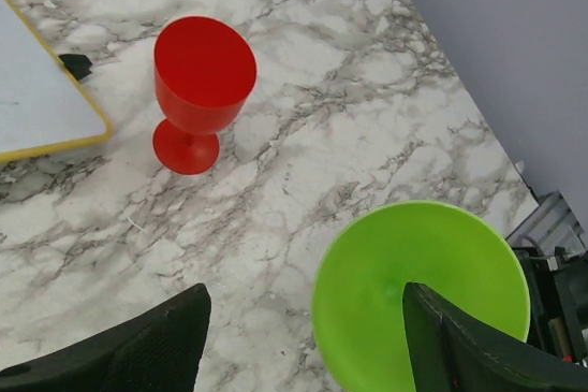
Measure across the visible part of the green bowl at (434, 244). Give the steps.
Actual size ≈ 8.5 cm
Opposite edges: (326, 366), (499, 235)
Apparent size = √((499 − 326)² + (366 − 235)²) = 217 px
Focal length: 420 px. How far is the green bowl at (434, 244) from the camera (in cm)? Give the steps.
Distance = focal length × actual size / apparent size = 420 × 8.5 / 217 = 16.5 cm
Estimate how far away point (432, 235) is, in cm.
17.4
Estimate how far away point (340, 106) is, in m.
0.595
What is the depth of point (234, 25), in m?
0.550
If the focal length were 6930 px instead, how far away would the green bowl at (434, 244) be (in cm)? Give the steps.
Distance = focal length × actual size / apparent size = 6930 × 8.5 / 217 = 271.5 cm
